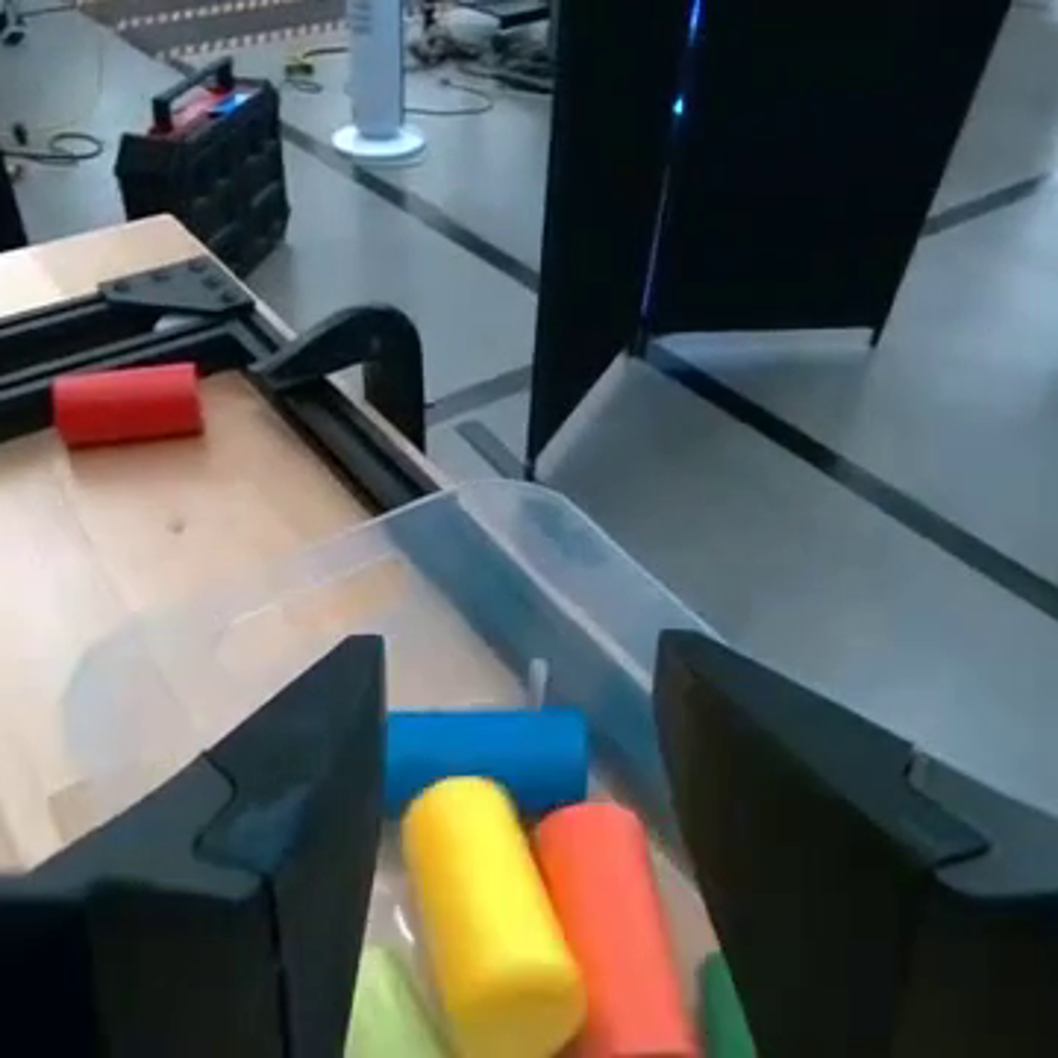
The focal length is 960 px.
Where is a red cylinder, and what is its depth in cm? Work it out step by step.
Location: (139, 401)
Edges: (53, 412), (199, 397)
Apparent size = √((199 − 53)² + (412 − 397)²) = 147 px
Real size ≈ 6.1 cm
Depth = focal length × real size / apparent size = 960 × 6.1 / 147 = 39.8 cm
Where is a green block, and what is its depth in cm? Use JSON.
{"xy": [395, 1003], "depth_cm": 21.4}
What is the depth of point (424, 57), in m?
3.736
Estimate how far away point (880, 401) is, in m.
2.002
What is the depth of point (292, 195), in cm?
272.0
